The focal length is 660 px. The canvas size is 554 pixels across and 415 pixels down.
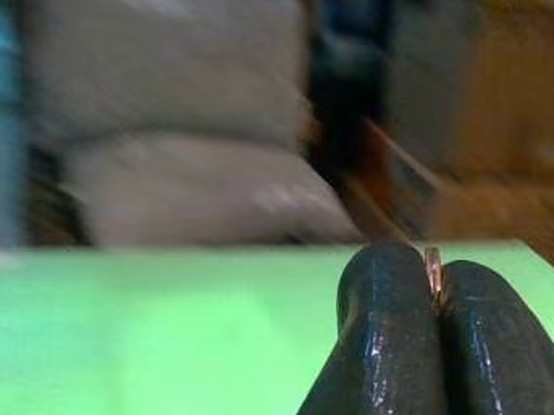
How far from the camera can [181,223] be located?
3.040 ft

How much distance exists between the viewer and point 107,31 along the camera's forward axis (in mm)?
939

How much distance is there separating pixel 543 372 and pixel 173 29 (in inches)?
37.62

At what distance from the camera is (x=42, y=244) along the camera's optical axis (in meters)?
0.992

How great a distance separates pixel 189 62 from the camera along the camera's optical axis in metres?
0.973

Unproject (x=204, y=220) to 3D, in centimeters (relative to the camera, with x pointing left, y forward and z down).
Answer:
(9.8, 93.7, 1.8)

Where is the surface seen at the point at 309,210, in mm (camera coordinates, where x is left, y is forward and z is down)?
(-50, 1006, 5)

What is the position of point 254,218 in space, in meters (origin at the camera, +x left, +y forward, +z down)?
(0.031, 0.965, 0.016)

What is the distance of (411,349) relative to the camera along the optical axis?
0.224ft

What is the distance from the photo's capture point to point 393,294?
7.9 centimetres

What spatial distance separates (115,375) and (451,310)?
18.75 inches

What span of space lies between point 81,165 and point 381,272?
92.9cm

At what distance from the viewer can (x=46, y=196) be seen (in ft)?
3.225

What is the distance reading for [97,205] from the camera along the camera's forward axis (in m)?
0.943

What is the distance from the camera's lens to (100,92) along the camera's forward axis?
0.941 metres
